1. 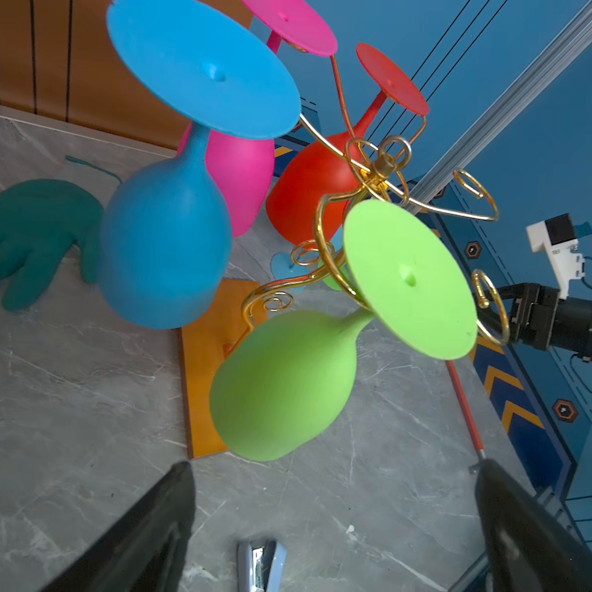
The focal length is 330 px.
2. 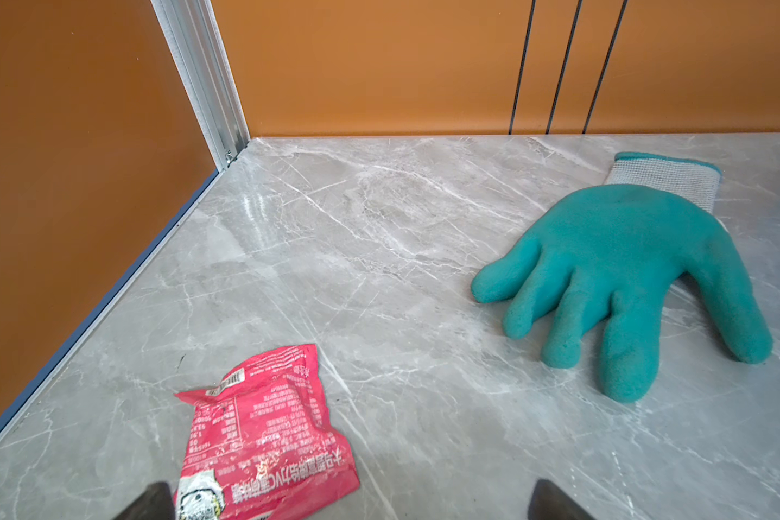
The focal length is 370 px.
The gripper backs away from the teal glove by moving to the left.
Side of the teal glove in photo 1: left.
